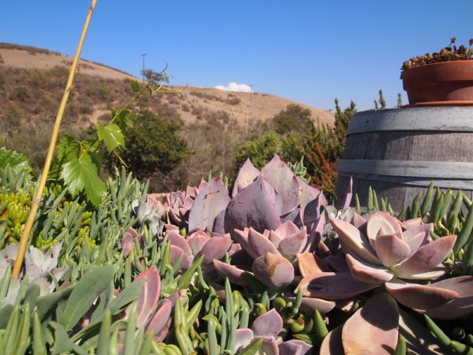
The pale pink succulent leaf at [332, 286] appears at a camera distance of 0.646 m.
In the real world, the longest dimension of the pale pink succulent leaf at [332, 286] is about 0.094 m.
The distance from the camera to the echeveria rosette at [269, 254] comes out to 0.620 m.
